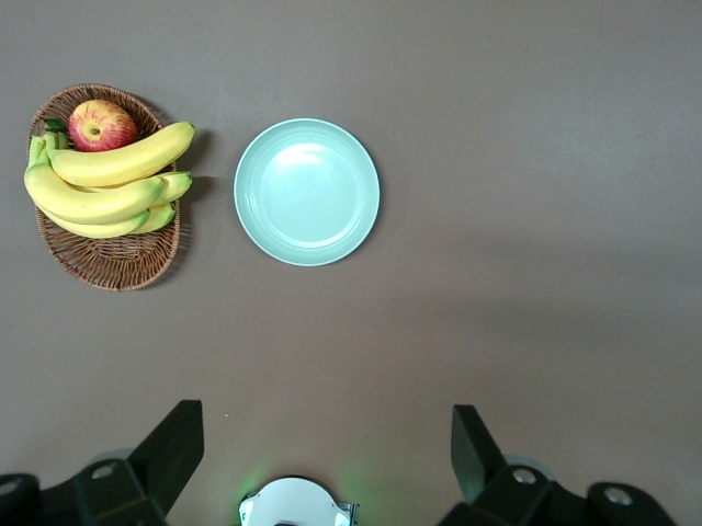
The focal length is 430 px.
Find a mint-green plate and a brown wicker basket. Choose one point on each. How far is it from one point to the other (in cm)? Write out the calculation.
Mint-green plate: at (305, 181), depth ≈ 59.3 cm
Brown wicker basket: at (125, 262), depth ≈ 62.8 cm
Difference across the image ≈ 29.4 cm
Depth difference = 62.8 - 59.3 = 3.5 cm
Total distance = √(difference across the image² + depth difference²) = √(29.4² + 3.5²) = 29.6 cm
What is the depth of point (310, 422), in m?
0.689
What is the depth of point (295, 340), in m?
0.655
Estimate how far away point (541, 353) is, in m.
0.642
